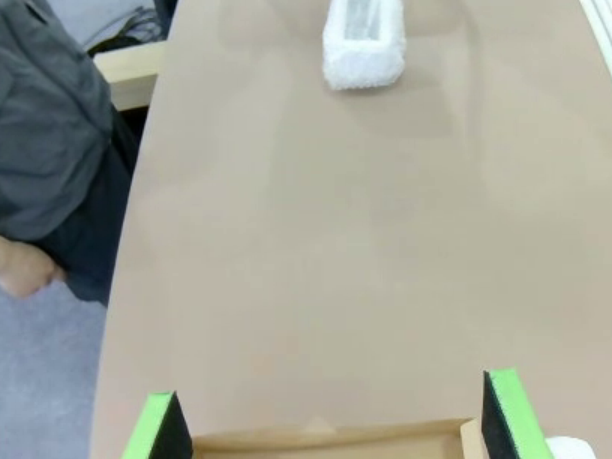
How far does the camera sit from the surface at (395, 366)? 488 mm
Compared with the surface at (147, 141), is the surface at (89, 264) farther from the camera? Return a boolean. True
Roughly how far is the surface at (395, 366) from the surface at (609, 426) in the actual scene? 214 mm
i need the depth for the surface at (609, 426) 425 mm
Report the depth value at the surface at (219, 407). 495 mm
